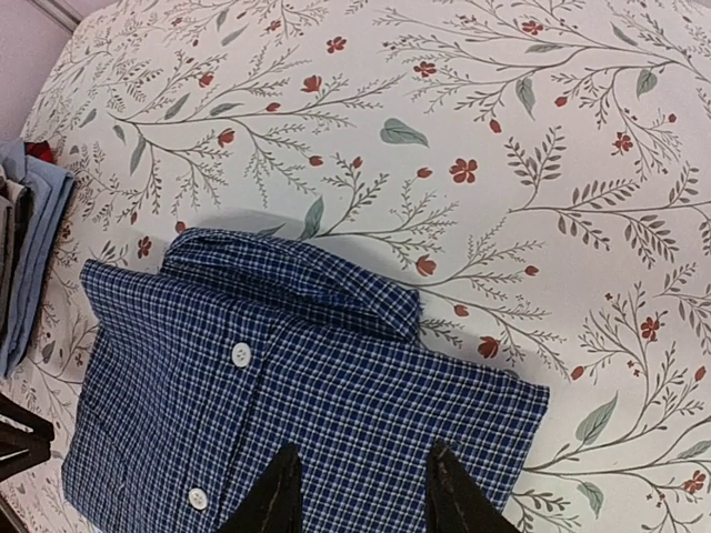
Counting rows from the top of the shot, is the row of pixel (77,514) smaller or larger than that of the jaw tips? larger
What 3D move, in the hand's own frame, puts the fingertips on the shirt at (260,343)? left by 0.050 meters, down by 0.029 meters, forward by 0.089 meters
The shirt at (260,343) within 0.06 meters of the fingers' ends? no
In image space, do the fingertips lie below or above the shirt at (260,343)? below
